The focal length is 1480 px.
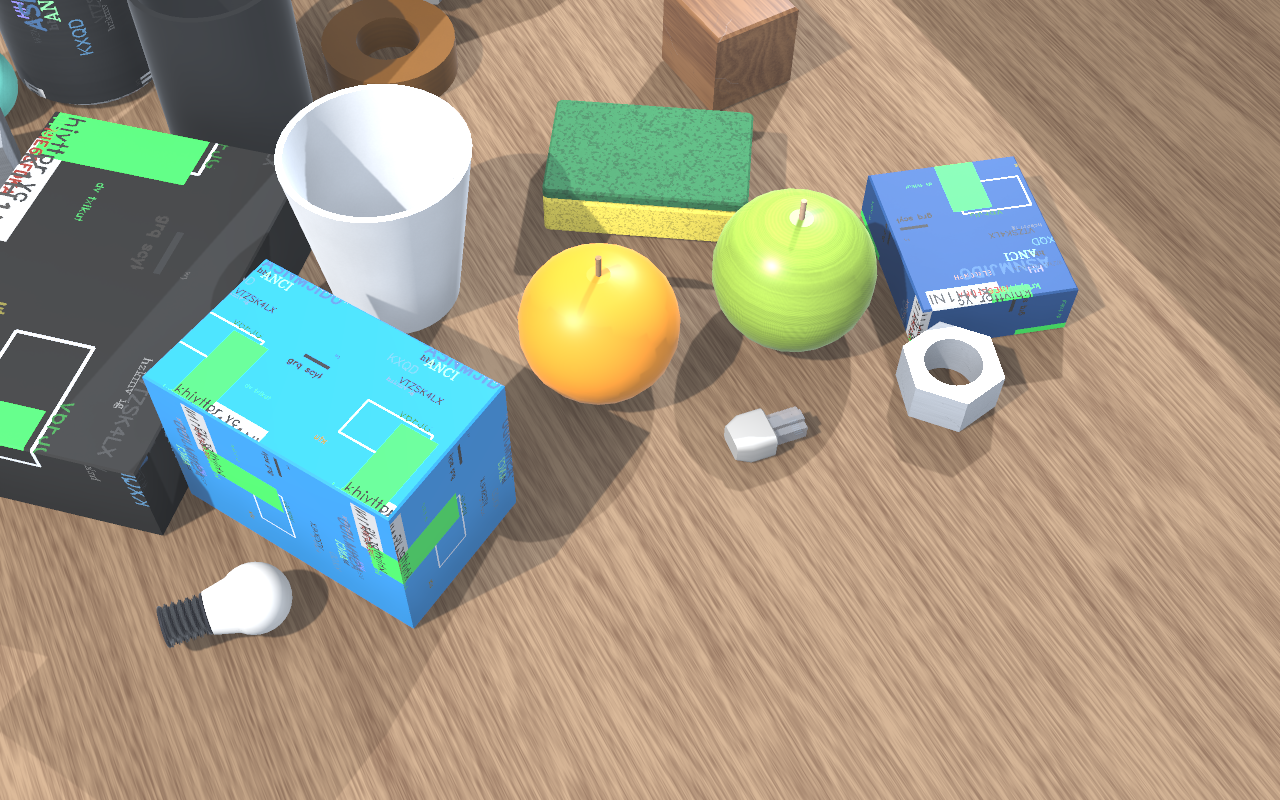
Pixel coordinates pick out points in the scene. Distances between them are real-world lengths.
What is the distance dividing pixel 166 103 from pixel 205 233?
99 mm

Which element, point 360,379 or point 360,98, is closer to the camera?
point 360,379

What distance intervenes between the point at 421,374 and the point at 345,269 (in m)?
0.094

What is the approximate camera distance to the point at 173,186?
646 millimetres

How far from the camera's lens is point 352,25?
2.457ft

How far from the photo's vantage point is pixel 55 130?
26.19 inches

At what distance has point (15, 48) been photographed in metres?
0.713

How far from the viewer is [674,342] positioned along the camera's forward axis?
0.611 metres

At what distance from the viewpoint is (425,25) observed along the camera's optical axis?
0.750m

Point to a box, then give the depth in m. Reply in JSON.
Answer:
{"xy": [338, 438], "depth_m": 0.525}

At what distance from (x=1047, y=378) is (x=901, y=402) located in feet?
0.218

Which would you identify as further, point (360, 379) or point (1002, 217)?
point (1002, 217)

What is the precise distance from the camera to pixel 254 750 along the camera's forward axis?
541 mm

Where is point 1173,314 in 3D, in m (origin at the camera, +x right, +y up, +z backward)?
(0.241, 0.039, -0.669)

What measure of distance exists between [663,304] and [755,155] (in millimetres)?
155

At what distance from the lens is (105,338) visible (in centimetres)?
59.6

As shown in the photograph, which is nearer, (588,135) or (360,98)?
(360,98)

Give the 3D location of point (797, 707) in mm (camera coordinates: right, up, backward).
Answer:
(59, -115, -554)
